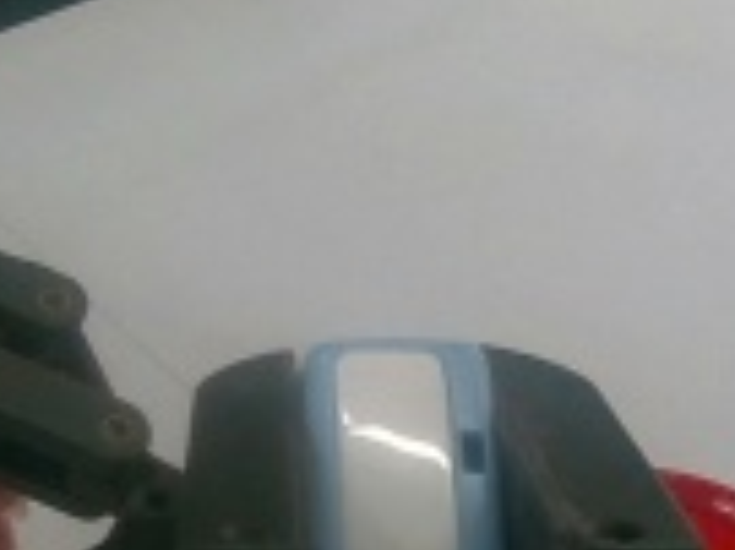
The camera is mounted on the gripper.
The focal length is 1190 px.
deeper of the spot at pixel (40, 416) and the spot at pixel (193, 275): The spot at pixel (193, 275).
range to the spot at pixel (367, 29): 477 millimetres.
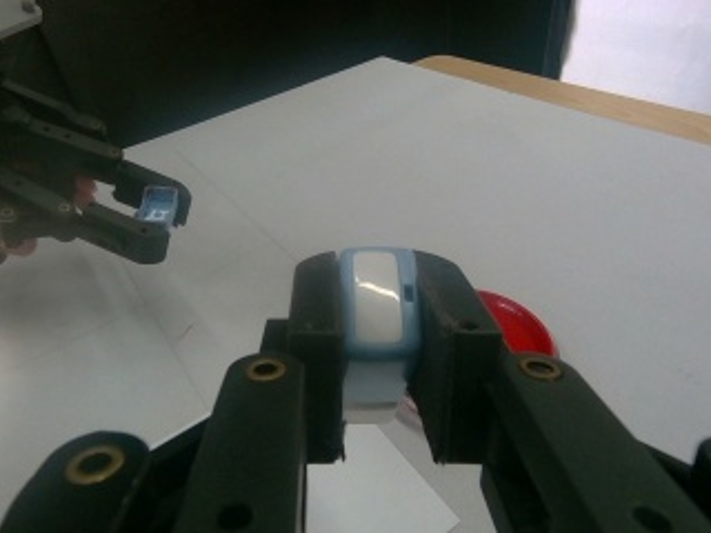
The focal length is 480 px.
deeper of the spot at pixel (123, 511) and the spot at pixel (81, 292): The spot at pixel (81, 292).
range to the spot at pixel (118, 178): 249 millimetres.
